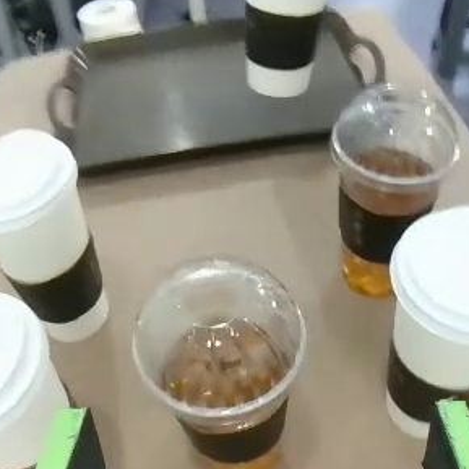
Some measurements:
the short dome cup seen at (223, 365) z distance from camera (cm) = 28.2
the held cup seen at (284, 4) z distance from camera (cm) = 48.5
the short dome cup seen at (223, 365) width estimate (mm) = 83
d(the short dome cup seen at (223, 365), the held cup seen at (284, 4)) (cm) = 34.2
